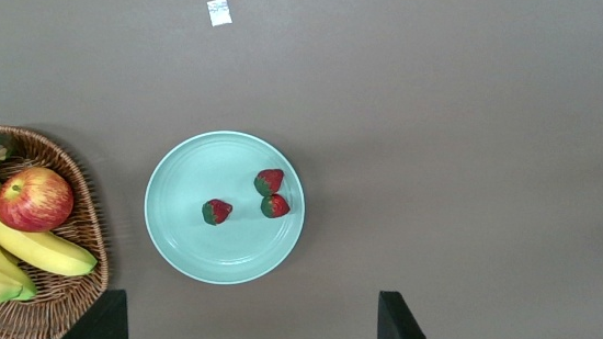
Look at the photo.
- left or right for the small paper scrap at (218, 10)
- left
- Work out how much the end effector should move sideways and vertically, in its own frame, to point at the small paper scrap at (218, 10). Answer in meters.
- left: 0.065 meters / up: 0.187 meters
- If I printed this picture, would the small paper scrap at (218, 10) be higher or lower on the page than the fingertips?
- higher
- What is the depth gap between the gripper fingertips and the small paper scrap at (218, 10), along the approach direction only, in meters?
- 0.366 meters
